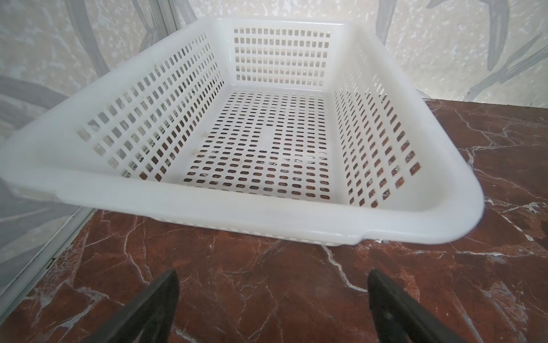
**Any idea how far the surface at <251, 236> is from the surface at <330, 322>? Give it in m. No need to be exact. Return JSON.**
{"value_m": 0.09}

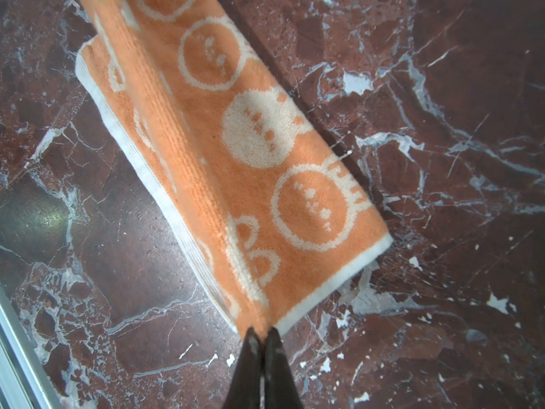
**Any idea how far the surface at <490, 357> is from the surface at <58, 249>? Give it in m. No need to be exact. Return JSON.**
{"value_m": 0.33}

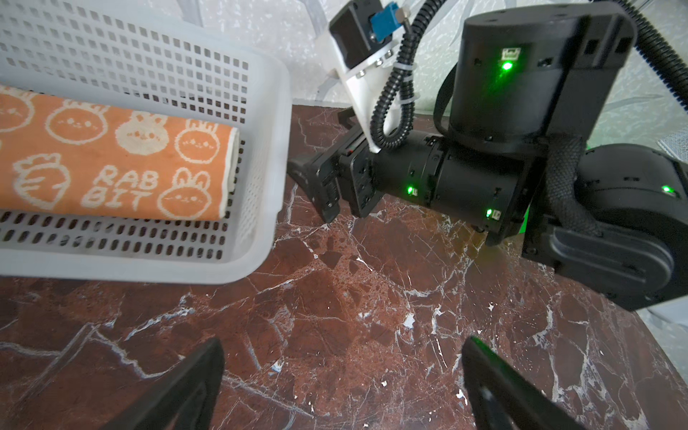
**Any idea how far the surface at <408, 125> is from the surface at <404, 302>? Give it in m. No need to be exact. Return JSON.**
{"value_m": 0.23}

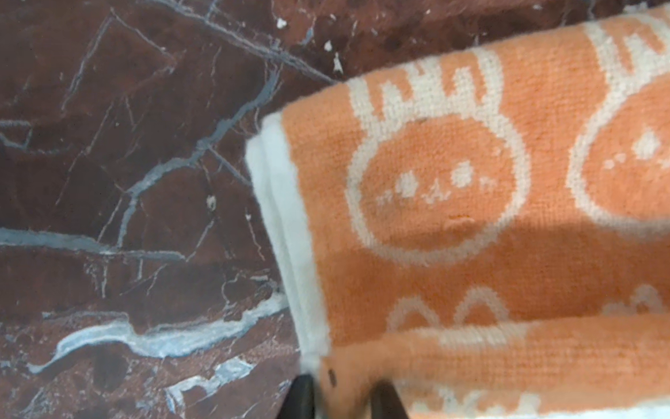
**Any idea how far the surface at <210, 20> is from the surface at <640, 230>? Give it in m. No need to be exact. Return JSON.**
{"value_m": 0.14}

